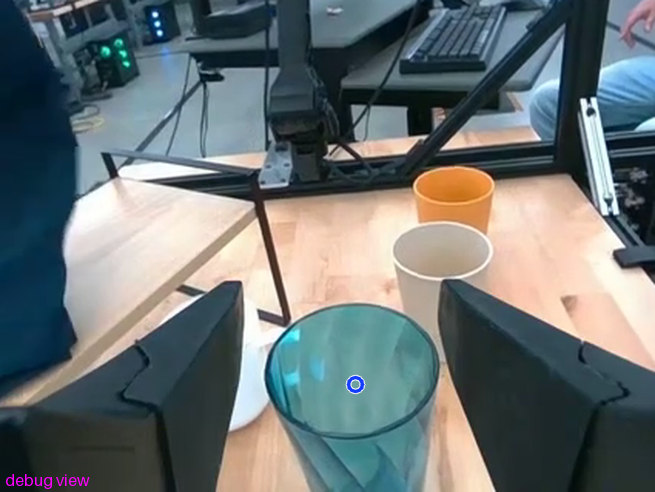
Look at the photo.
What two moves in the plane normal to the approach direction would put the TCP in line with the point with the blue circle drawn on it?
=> It needs 2.4 centimetres right and 14.3 centimetres down.
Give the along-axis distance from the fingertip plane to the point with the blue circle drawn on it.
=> 15.6 centimetres forward.
